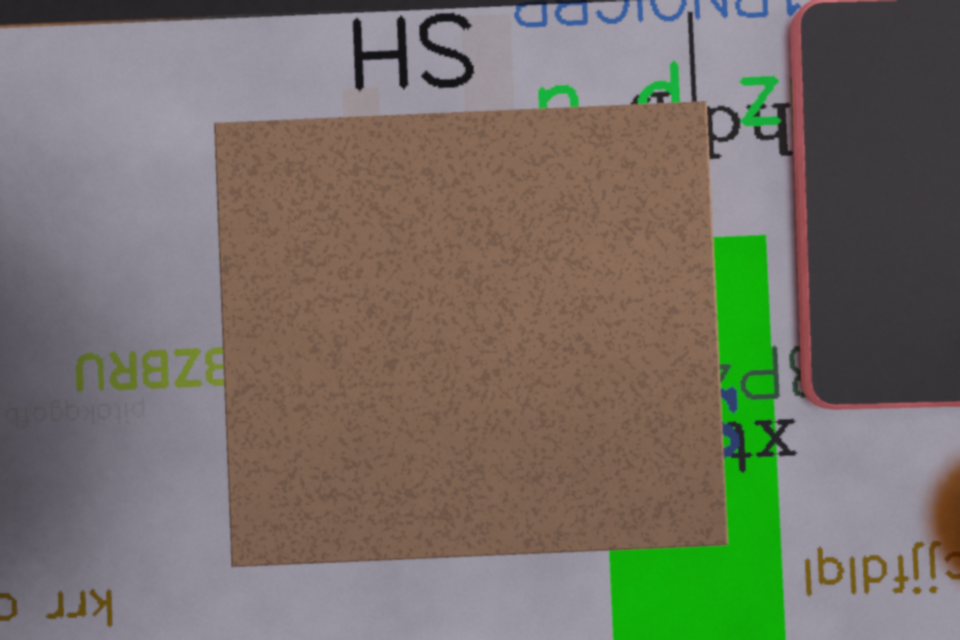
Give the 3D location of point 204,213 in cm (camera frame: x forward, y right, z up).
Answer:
(42.5, -10.5, 4.0)

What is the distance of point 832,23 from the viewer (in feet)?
1.370

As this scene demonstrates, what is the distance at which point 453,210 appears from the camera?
374 millimetres

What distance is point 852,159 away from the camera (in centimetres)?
41.7

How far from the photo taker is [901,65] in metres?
0.417

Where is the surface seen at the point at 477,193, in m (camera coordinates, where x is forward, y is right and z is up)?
(0.374, -0.001, 0.042)

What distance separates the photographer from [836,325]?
0.415 metres

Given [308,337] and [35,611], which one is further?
[35,611]

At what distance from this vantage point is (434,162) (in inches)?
14.73

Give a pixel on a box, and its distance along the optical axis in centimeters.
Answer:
(469, 334), 37.3 centimeters

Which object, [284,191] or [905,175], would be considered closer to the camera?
[284,191]

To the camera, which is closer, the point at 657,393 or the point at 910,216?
the point at 657,393

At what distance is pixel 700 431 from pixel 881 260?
4.16 inches

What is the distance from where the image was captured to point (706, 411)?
0.372m

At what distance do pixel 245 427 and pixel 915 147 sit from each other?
0.866 ft

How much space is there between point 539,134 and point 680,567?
0.172 m

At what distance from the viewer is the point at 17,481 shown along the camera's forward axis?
0.422 metres

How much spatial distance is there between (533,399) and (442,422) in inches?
1.23
